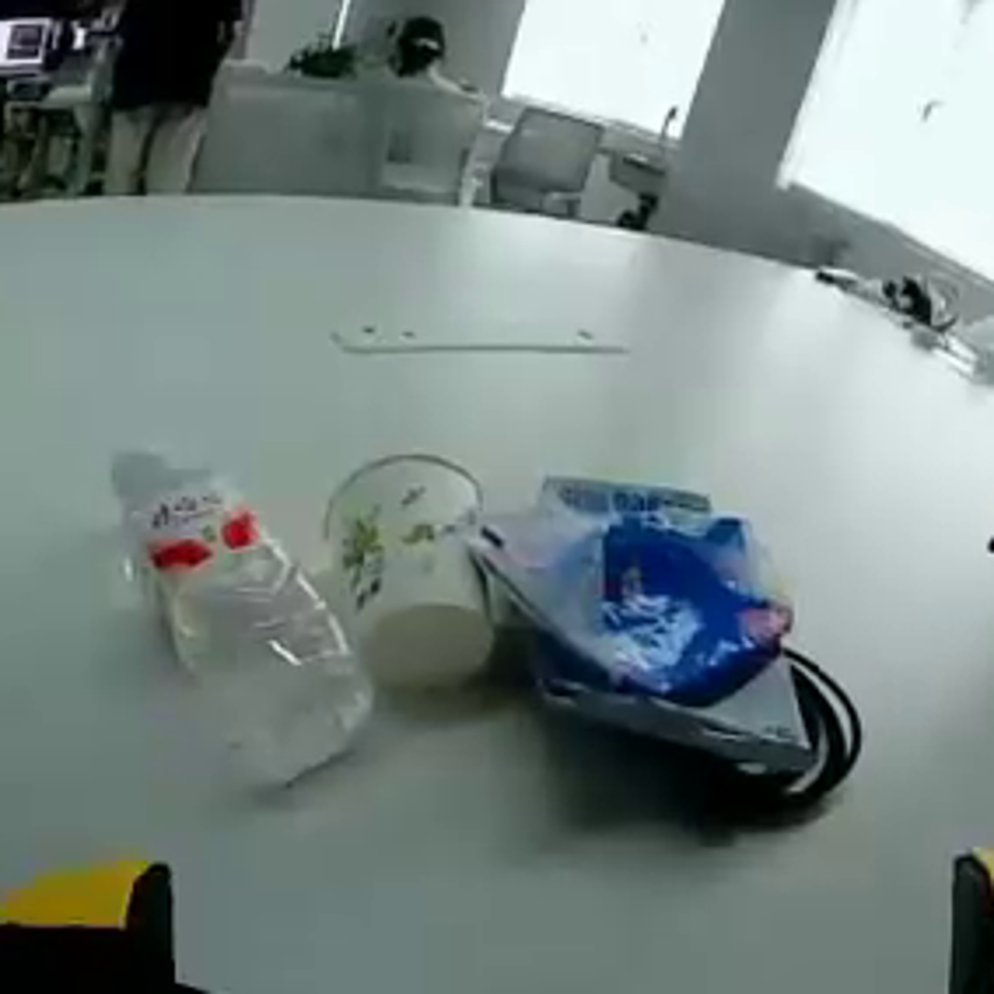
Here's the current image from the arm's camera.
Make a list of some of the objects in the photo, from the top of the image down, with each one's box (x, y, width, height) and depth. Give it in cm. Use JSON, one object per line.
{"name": "office chair", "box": [490, 105, 116, 112], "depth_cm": 297.3}
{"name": "clear plastic bottle", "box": [112, 452, 262, 332], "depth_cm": 24.3}
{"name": "paper cup", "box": [326, 455, 168, 235], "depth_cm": 28.9}
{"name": "blue plastic packet", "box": [480, 483, 311, 224], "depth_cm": 30.2}
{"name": "black coiled cable", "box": [704, 648, 160, 174], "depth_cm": 28.8}

